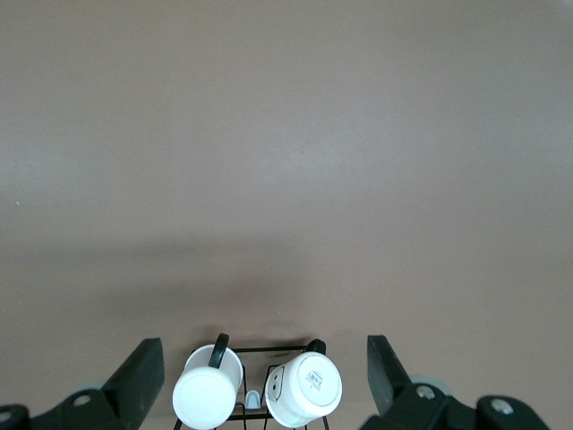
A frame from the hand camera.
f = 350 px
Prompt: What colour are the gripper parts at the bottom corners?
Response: They are black.

Prompt: Camera distance of the rack at [269, 358]? Roughly is fine. Write numbers in words.
Response: twenty-five inches

Prompt: Need depth of the point at [452, 15] from the camera. Roughly is fine. Write numbers in words.
Response: twenty-three inches

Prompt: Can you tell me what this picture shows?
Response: Two white mugs with dark handles sit on a black wire rack between the two black jaws of a gripper, against a plain greyish-beige surface.

Prompt: How long would a straight line from the point at [227, 117] to the point at [348, 145] be? Roughly is fine. Write numbers in words.
Response: eight inches

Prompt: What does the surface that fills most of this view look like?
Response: It is a plain, smooth greyish-beige surface with a soft sheen and some faint shadows.

Prompt: How distant is the point at [292, 152] from the rack at [269, 358]? Roughly is fine. Write numbers in words.
Response: fifteen inches

